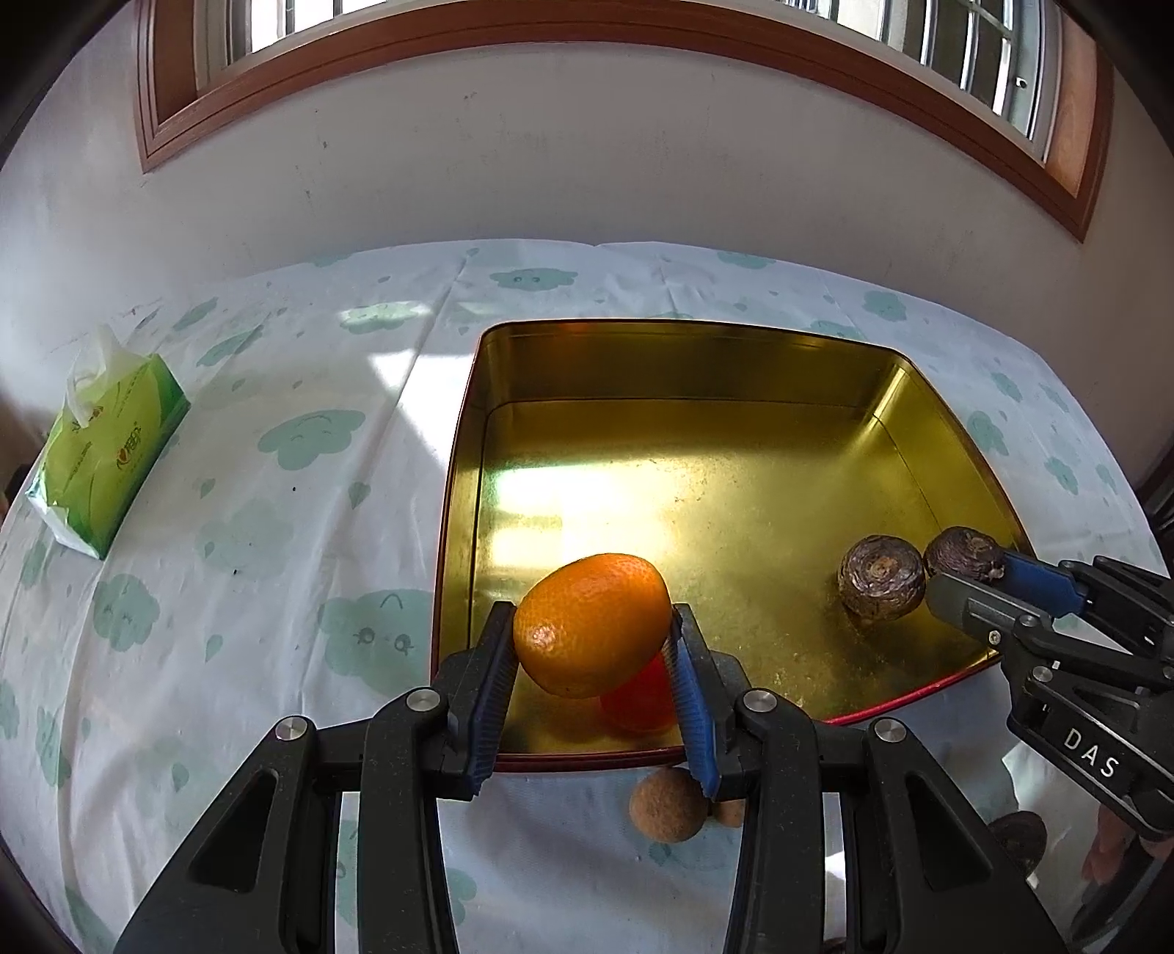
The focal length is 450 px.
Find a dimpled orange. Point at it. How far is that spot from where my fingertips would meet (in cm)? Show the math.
Where the fingertips would meet: pixel (589, 613), depth: about 13.1 cm
Dimpled orange: pixel (593, 624), depth: about 9.8 cm
Forward = object depth - fingertip depth = 9.8 - 13.1 = -3.3 cm
Right of the fingertips: about 0.1 cm
Down from the fingertips: about -0.6 cm
Total distance = sqrt(forward^2 + right^2 + down^2) = sqrt((-3.3)^2 + 0.1^2 + (-0.6)^2) = 3.4 cm
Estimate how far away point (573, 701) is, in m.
0.141
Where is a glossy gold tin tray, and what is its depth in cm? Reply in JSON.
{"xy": [682, 352], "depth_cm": 21.0}
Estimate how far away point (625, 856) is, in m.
0.108
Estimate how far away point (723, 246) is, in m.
0.484
